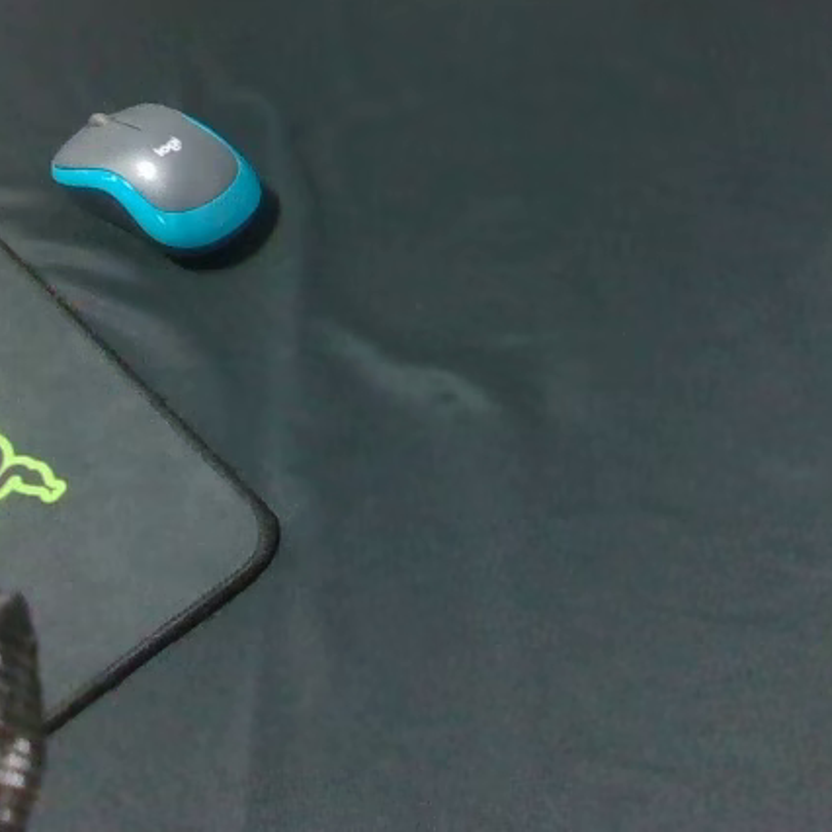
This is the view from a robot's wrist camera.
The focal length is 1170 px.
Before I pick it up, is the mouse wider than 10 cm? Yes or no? No
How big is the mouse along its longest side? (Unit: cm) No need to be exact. Around 8 cm
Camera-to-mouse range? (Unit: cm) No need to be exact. Around 46 cm
